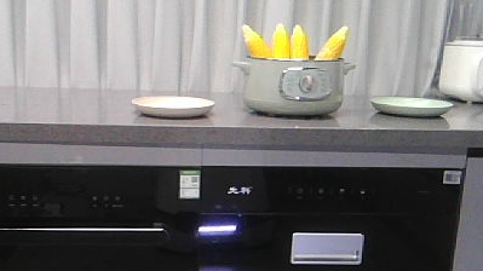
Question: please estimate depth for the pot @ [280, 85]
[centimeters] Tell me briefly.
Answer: Seen from the camera, the pot @ [280, 85] lies at a depth of 135.5 cm.

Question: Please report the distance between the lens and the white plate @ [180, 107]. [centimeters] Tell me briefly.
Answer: The depth of the white plate @ [180, 107] is 134.1 cm.

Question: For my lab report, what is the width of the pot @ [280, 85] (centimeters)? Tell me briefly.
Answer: The width across the pot @ [280, 85] works out to 12.5 cm.

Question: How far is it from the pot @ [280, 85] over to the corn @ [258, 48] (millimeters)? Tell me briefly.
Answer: The pot @ [280, 85] and the corn @ [258, 48] are 131 mm apart.

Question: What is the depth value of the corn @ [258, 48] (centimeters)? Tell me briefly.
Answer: From where the picture was taken, the corn @ [258, 48] is about 143.2 cm away.

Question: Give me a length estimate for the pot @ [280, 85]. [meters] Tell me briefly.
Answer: Based on the photo, the length of the pot @ [280, 85] is estimated at 0.228 m.

